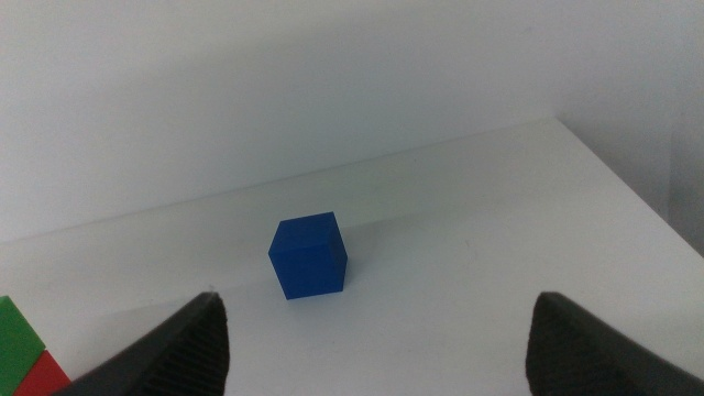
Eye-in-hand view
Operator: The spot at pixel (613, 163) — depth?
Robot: It's 655 millimeters away.
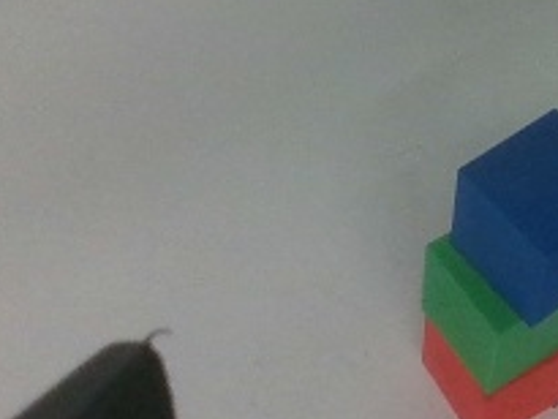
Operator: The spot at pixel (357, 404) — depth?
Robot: It's 581 millimeters away.
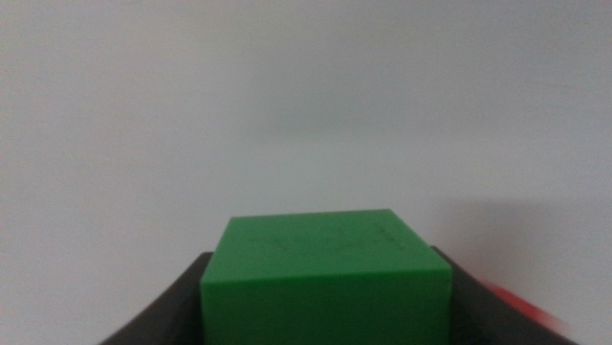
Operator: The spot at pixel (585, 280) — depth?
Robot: It's 244 millimeters away.
